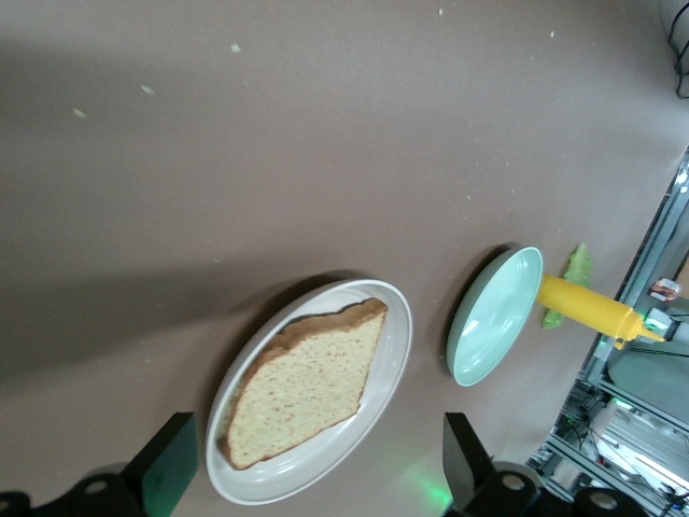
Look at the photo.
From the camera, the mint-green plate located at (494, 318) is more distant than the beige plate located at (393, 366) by 180 millimeters.
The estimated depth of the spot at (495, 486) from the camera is 103 millimeters.
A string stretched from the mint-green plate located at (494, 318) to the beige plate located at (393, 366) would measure 242 millimeters.
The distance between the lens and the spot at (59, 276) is 186 millimeters.
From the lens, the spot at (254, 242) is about 252 millimeters away.
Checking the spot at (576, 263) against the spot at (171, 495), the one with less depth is the spot at (171, 495).
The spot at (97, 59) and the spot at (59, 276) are 94 millimeters apart.
